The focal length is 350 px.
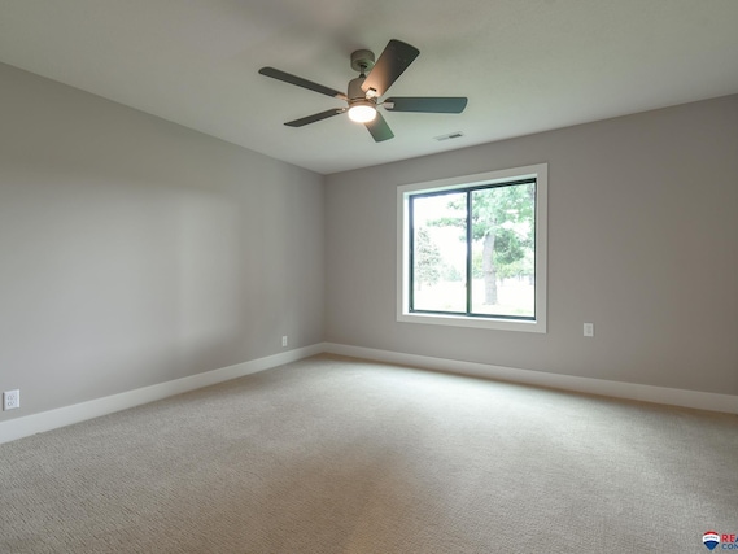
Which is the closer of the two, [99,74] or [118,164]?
[99,74]

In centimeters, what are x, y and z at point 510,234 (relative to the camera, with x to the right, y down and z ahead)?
(164, -50, 405)

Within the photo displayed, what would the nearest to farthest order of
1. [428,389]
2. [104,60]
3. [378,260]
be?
[104,60], [428,389], [378,260]

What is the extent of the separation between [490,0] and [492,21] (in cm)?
17

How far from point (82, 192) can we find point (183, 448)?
2198 millimetres

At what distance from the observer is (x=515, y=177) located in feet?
12.7

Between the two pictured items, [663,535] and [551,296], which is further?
[551,296]

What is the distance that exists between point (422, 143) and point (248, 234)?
2305mm

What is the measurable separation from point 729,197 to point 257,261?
15.2 ft

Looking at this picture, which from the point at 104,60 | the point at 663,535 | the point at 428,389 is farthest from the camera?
the point at 428,389

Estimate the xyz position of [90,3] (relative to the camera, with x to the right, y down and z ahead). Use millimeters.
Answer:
(-1537, -1507, 1897)

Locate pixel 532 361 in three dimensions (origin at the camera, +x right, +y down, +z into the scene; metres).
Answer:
(1.76, 0.91, 3.76)

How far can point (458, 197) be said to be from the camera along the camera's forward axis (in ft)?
14.5

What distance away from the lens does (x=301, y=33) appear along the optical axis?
2142 mm

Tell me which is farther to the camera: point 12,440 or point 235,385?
point 235,385

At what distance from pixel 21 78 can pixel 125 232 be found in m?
1.25

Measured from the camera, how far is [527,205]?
394 centimetres

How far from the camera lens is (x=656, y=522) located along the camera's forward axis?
1.66 metres

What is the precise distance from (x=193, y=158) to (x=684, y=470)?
15.3 ft

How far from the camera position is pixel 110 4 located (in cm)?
191

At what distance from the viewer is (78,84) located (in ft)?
8.96

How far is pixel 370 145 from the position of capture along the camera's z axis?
13.2 ft

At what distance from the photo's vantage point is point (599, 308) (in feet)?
11.3
